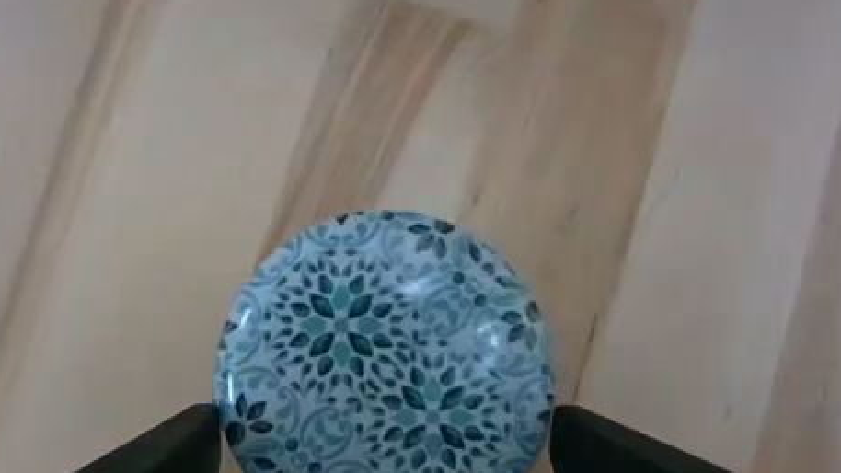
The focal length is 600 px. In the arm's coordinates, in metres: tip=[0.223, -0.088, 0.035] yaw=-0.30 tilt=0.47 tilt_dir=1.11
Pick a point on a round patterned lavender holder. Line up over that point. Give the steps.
Round patterned lavender holder: pixel (385, 374)
Going straight down, the gripper lands at: (389, 430)
Error right in the picture ~ -0.002 m
Error up in the picture ~ 0.010 m
Picture right, in the arm's axes = (cos(yaw), sin(yaw)) = (cos(-0.30), sin(-0.30)) = (0.955, -0.296)
Picture up, in the arm's axes = (-sin(yaw), cos(yaw)) = (0.296, 0.955)
Move = error right * picture right + error up * picture up = -0.002 * (0.955, -0.296) + 0.010 * (0.296, 0.955) = (0.001, 0.010) m
New position = tip + move = (0.223, -0.088) + (0.001, 0.010) = (0.224, -0.078) m
Distance to move = sqrt(0.001**2 + 0.010**2) = 0.010 m
Lined up before moving (within 0.02 m)? 0.010 < 0.02, so yes
